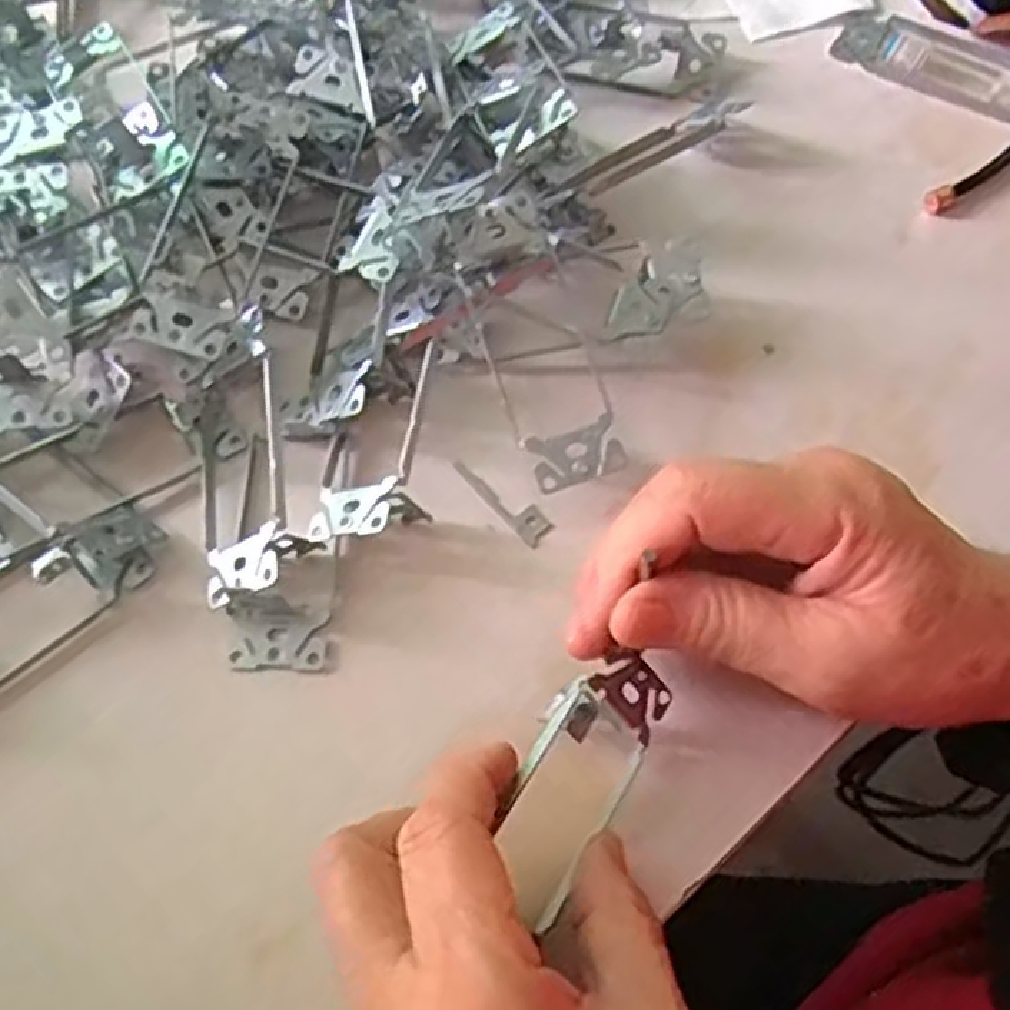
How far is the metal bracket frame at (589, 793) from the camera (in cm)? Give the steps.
Opposite edges: (646, 660), (520, 913)
Physical size ~ 8.6 cm
Apparent size = sqrt((646 - 520)**2 + (913 - 660)**2) = 283 px
Focal length ~ 990 px
Depth = focal length * physical size / apparent size = 990 * 8.6 / 283 = 30.1 cm
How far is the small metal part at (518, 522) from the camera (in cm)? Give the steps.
Opposite edges: (455, 460), (539, 544)
Physical size ~ 4.3 cm
Apparent size = sqrt((539 - 455)**2 + (544 - 460)**2) = 119 px
Depth = focal length * physical size / apparent size = 990 * 4.3 / 119 = 35.8 cm
